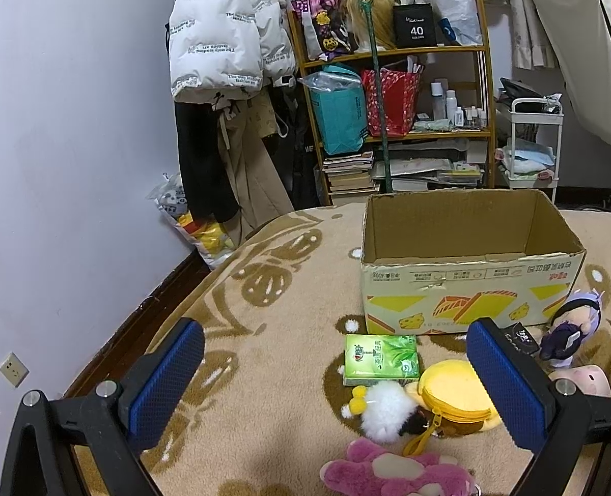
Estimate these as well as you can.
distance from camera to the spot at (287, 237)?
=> About 606 millimetres.
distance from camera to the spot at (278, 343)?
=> About 380 millimetres.
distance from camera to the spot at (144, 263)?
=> About 1142 millimetres.
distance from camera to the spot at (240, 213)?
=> About 1234 millimetres.
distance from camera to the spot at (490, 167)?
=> About 1021 millimetres.
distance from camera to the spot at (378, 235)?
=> About 429 millimetres.
